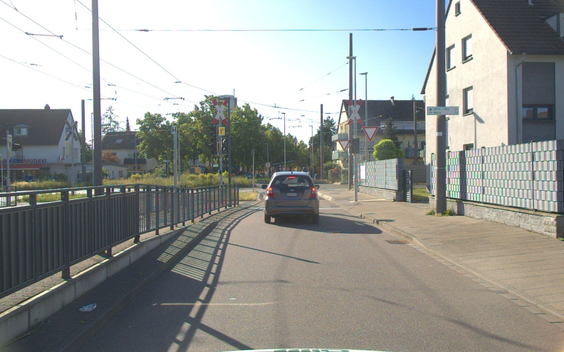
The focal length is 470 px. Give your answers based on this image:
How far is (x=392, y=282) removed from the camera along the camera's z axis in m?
6.77

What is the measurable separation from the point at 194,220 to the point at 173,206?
2.97m

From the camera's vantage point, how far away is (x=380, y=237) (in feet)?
37.8

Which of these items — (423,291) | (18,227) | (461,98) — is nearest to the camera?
(18,227)

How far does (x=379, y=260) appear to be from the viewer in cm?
839

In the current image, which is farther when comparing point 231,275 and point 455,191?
point 455,191

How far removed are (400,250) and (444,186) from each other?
607 centimetres

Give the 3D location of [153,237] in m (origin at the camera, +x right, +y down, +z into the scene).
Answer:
(-2.55, 1.18, 9.07)

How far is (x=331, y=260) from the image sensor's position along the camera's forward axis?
8392 mm

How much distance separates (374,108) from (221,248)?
210ft

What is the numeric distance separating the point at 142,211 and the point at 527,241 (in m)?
7.44

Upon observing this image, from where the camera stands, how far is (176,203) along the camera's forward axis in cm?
1140

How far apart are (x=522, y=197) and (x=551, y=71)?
1426 cm

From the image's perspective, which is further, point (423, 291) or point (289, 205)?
point (289, 205)

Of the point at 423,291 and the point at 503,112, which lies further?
the point at 503,112

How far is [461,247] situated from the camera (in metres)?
9.37

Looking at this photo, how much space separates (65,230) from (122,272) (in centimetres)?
162

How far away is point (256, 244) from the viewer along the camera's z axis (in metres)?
10.3

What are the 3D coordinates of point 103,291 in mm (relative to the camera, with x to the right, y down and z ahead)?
(-2185, 1347, 5669)

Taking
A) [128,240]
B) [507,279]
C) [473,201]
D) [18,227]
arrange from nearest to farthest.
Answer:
[18,227], [507,279], [128,240], [473,201]

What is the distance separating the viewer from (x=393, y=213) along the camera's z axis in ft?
53.5

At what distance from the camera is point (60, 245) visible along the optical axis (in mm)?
5113

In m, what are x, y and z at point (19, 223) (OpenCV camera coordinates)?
(-2.49, 0.45, 4.42)
